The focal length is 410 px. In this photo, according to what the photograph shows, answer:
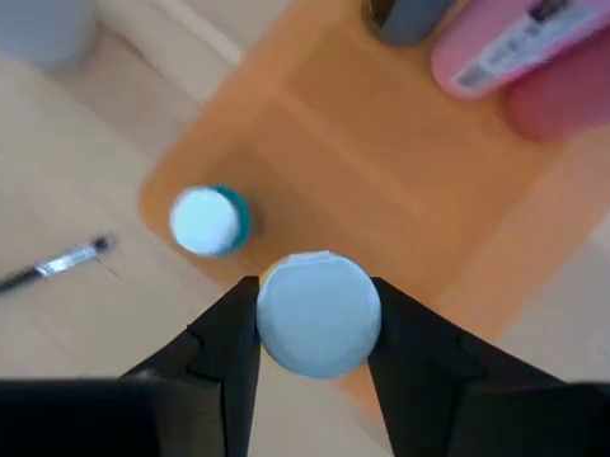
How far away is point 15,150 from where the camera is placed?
262mm

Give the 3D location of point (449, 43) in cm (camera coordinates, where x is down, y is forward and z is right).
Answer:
(-10.2, 23.1, 7.9)

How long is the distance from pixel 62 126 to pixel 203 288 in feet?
0.472

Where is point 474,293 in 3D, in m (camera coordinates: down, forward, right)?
(0.042, 0.275, 0.109)

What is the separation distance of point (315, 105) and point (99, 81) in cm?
14.4

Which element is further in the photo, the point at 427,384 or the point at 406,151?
the point at 406,151

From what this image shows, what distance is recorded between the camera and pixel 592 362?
279 mm

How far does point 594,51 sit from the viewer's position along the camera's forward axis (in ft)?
0.608

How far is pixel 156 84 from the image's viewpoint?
10.38 inches

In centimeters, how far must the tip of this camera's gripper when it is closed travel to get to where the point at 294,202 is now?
16.3

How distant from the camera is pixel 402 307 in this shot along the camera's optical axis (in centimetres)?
8.6

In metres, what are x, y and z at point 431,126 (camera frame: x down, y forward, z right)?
(-0.066, 0.269, 0.080)

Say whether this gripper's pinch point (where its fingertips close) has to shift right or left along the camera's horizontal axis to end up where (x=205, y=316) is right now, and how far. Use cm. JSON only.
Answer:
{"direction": "left", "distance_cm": 2.2}

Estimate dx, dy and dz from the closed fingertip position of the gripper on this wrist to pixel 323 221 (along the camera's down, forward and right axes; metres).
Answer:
(-0.022, 0.160, 0.009)

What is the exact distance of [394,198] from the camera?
27.0 cm

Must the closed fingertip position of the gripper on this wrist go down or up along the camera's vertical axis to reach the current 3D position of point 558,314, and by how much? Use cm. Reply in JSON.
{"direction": "down", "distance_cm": 3.8}

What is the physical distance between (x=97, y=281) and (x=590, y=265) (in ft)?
1.058

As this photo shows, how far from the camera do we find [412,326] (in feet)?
0.255

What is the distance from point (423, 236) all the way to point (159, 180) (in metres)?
0.176

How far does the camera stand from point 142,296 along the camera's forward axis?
269mm

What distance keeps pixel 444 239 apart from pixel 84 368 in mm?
254

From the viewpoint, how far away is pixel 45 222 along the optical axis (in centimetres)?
26.5

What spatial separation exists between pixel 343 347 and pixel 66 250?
0.247 meters

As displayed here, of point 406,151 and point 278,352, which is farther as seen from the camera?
point 406,151
